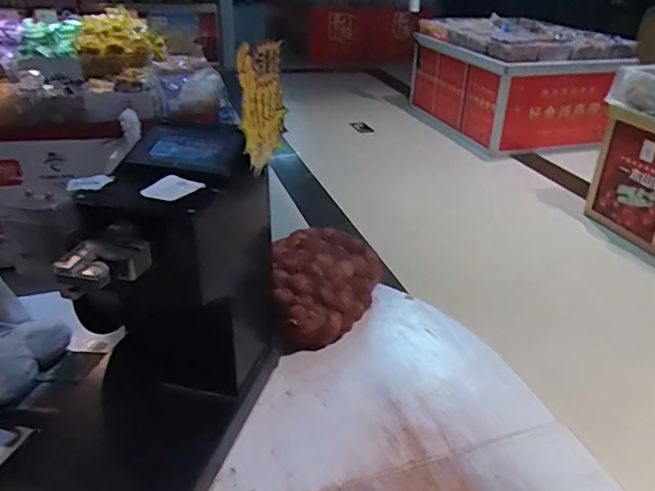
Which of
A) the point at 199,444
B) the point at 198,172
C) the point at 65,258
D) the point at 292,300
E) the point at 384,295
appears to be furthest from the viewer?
the point at 384,295

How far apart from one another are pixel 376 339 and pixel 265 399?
9.83 inches

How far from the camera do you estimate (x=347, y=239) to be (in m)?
1.089

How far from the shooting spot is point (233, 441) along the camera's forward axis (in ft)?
2.694

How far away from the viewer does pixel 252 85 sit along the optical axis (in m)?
0.683

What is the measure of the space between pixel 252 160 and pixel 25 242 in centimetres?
27.1

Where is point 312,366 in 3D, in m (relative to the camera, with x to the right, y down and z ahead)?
(-0.026, 0.215, 0.983)

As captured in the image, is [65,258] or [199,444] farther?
[199,444]

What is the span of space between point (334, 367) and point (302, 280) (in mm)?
165

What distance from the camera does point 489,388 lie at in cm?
91.7

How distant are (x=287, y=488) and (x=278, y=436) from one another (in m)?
0.092

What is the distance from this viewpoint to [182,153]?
0.742 m

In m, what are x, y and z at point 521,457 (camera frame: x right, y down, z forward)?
(0.278, 0.304, 0.783)

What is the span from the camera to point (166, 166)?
717 millimetres

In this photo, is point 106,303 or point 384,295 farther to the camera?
point 384,295

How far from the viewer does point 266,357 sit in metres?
0.931

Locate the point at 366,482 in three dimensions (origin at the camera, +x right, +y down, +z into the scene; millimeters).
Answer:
(55, 328, 764)

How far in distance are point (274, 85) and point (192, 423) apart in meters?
0.514

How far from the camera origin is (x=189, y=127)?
0.801 m

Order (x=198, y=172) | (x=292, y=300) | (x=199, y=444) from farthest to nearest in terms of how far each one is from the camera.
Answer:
1. (x=292, y=300)
2. (x=199, y=444)
3. (x=198, y=172)

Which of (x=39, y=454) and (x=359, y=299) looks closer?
(x=39, y=454)

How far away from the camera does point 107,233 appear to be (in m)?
0.628

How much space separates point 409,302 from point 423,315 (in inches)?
2.24
